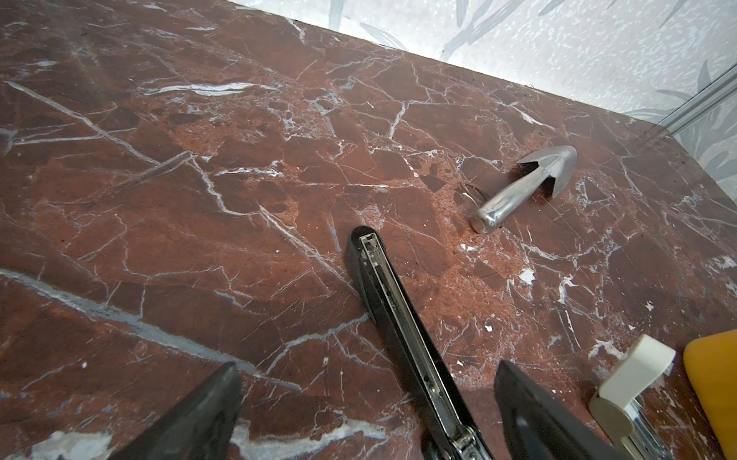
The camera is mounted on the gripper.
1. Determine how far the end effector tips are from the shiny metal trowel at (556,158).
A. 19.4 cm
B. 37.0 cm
B
